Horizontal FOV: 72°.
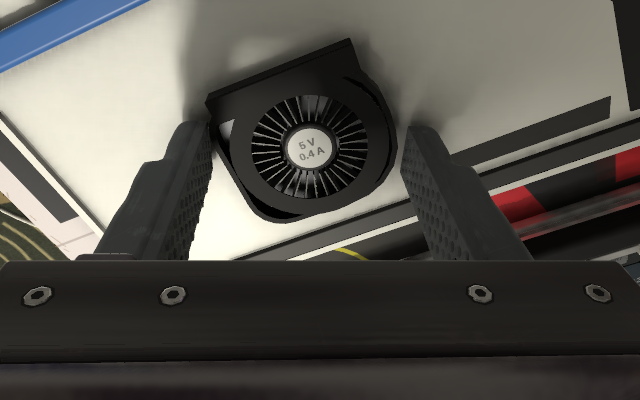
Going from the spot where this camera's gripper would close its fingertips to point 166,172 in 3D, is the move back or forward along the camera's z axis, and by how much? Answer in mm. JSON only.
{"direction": "back", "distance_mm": 39}

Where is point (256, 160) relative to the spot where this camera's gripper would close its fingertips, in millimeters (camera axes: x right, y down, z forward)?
(-19, 5, 0)

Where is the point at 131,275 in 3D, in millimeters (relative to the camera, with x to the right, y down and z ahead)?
(-32, 13, 74)

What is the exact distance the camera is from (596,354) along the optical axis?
0.221 feet

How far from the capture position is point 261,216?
6.85 inches

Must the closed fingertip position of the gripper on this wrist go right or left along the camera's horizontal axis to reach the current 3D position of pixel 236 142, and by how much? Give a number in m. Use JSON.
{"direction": "left", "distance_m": 0.025}

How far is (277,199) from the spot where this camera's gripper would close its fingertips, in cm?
2.4

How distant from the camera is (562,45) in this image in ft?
0.49

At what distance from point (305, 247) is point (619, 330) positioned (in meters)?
0.13

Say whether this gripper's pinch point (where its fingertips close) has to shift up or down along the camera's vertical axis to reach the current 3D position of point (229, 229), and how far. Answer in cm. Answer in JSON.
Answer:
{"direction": "down", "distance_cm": 3.2}

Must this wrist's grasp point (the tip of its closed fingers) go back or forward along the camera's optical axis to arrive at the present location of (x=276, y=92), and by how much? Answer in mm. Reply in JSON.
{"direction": "back", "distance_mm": 18}

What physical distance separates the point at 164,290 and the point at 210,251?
0.12 meters

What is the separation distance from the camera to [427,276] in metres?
0.08

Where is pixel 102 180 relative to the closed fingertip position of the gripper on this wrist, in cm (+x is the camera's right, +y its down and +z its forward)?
(-8.0, 1.2, 0.8)

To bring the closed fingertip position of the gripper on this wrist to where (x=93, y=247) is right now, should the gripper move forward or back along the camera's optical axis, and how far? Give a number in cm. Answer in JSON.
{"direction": "forward", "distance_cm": 2.9}

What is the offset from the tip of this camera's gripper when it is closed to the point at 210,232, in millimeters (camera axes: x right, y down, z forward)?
(-42, 33, 25)

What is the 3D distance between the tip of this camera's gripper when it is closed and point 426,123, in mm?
45

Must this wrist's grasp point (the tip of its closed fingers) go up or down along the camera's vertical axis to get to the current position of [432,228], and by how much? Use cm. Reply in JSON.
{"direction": "down", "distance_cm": 2.8}

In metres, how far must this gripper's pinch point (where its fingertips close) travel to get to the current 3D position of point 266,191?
0.02

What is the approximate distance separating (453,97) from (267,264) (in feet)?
0.36
